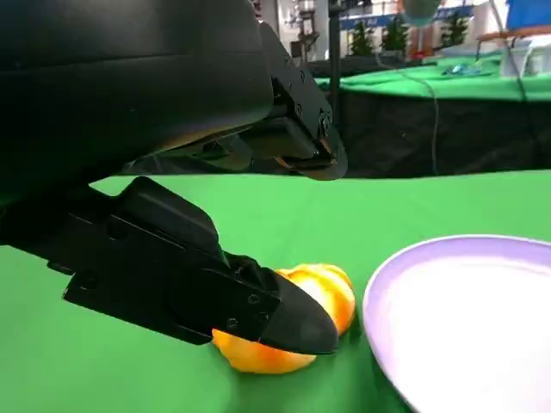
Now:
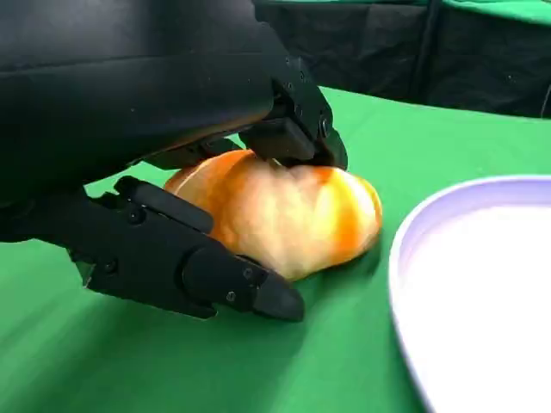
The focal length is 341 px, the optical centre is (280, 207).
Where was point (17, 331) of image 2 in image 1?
out of view
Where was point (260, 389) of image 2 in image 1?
out of view
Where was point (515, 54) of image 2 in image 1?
[402, 119]
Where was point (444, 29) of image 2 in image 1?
[346, 106]
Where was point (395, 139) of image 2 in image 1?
[336, 217]
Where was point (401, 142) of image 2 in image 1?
[341, 218]
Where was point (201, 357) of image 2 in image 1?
out of view
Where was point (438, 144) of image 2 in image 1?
[367, 215]
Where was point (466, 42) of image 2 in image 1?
[365, 114]
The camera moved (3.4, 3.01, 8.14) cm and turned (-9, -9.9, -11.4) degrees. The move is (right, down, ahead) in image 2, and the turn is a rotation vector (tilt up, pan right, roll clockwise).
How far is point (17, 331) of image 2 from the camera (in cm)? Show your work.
In image 1: out of view, so can't triangulate
Depth by eye ~ 12.9 cm
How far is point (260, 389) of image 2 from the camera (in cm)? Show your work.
In image 1: out of view, so can't triangulate
Depth by eye ~ 10.8 cm
